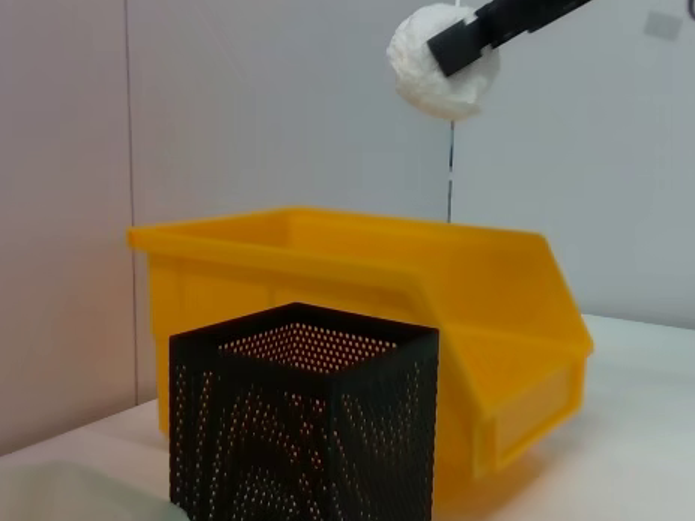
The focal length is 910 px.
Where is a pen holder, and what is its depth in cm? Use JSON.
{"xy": [304, 404], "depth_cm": 29.2}
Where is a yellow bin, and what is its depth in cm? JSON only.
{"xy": [481, 285], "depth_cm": 53.5}
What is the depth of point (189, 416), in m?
0.320
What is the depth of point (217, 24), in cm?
60.9
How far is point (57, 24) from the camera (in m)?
0.502
